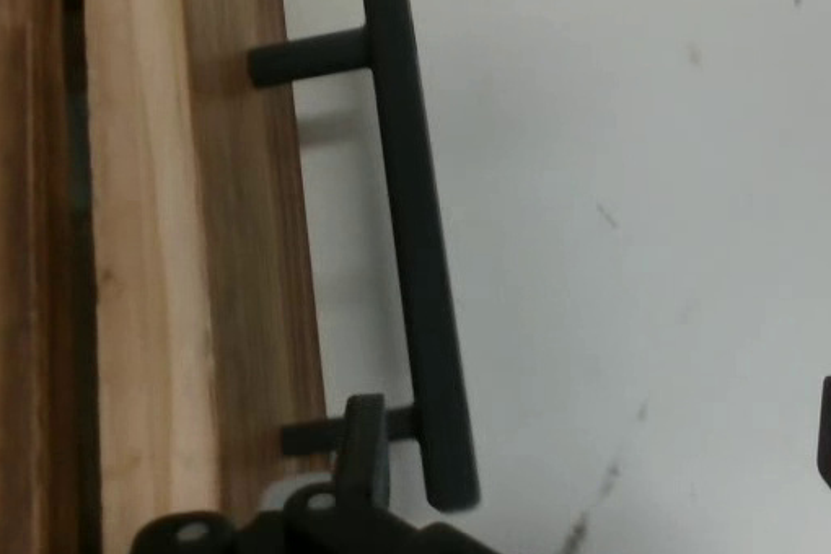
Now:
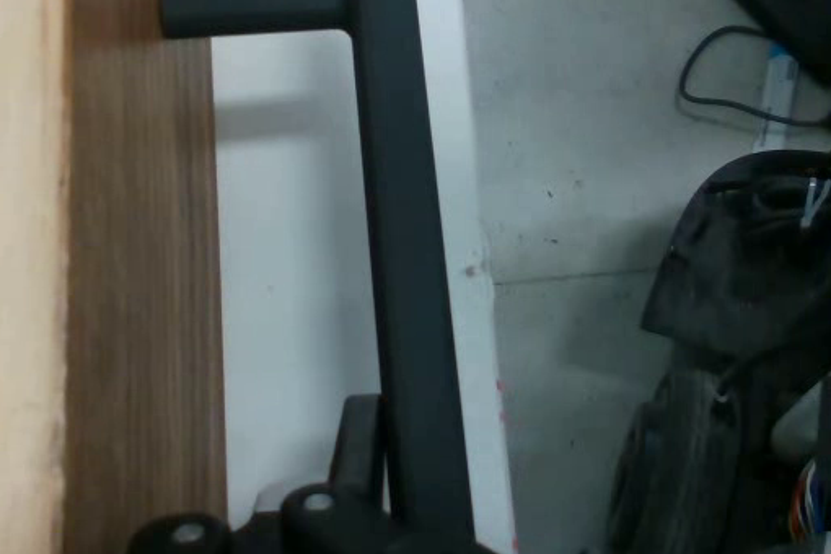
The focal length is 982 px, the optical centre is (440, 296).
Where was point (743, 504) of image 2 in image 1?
out of view
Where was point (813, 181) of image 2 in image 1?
out of view
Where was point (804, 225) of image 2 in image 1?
out of view
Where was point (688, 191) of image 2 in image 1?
out of view
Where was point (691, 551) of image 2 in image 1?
out of view
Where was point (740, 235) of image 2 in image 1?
out of view
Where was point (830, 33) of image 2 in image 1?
out of view
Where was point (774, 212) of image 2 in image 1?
out of view
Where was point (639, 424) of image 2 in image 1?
out of view
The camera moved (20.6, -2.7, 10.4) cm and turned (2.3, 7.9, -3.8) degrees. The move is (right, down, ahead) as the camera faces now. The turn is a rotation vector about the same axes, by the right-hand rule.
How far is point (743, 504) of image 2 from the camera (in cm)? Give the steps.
Same point in image 1: out of view, so can't triangulate
Depth by eye ~ 61.3 cm
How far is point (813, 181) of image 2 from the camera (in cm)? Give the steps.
Same point in image 1: out of view, so can't triangulate
Depth by eye ~ 67.1 cm
